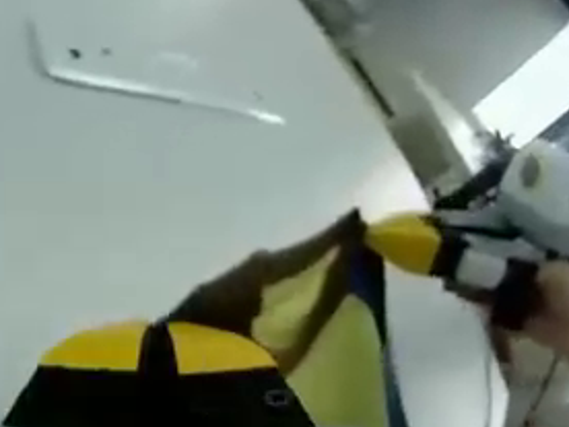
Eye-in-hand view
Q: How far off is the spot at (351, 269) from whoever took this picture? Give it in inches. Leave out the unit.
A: 9.7
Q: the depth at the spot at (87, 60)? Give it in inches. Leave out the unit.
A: 10.7
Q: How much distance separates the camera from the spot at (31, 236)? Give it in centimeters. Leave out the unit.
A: 18.2
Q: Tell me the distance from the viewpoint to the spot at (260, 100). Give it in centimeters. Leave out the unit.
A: 46.1
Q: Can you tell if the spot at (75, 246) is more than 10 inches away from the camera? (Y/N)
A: N
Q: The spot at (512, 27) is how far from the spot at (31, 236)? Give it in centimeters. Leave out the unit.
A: 512.7
